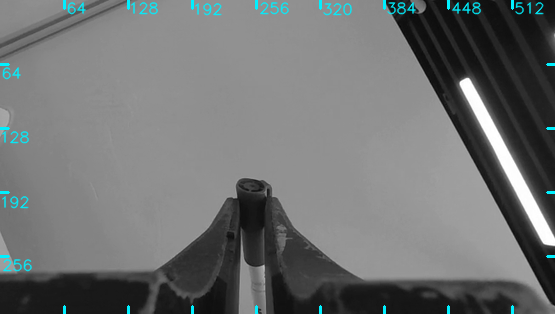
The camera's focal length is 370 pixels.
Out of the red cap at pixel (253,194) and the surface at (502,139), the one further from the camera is the surface at (502,139).
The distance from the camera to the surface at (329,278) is 0.074 metres.
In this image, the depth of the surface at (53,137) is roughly 0.753 metres.
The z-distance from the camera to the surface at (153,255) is 0.742 metres.
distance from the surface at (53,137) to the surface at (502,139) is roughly 2.408 metres
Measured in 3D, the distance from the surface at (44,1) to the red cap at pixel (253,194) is 0.800 metres.
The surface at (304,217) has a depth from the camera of 0.773 metres.
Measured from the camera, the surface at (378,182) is 0.792 metres away.
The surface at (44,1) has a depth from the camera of 0.708 metres.
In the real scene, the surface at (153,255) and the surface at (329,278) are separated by 0.742 metres, point to point.
